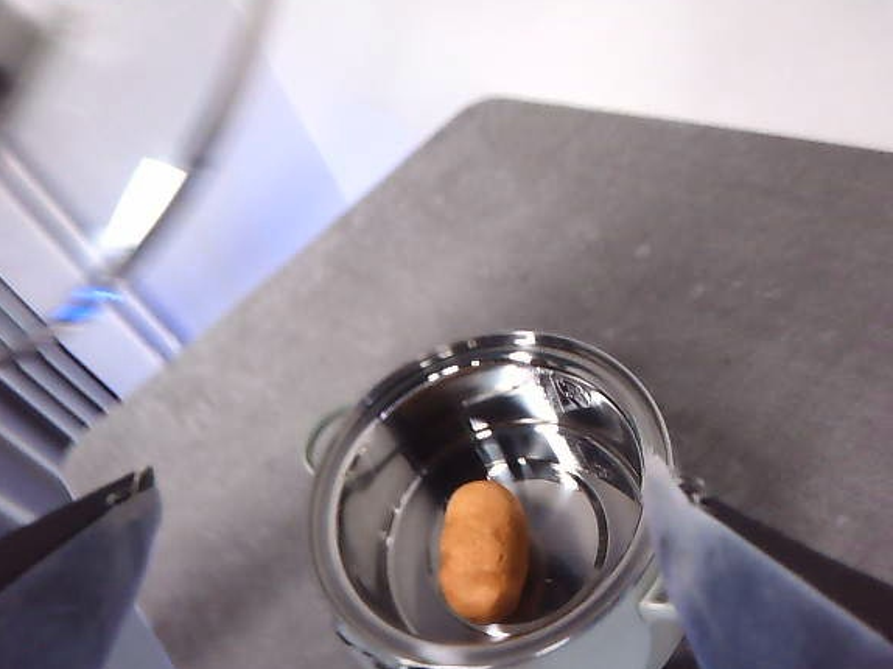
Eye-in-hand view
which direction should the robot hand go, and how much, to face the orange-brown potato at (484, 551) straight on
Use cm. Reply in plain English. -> Roughly 4.9 cm to the right and 20.4 cm down.
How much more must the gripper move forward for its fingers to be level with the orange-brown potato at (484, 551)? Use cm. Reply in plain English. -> That'd be 24.9 cm.
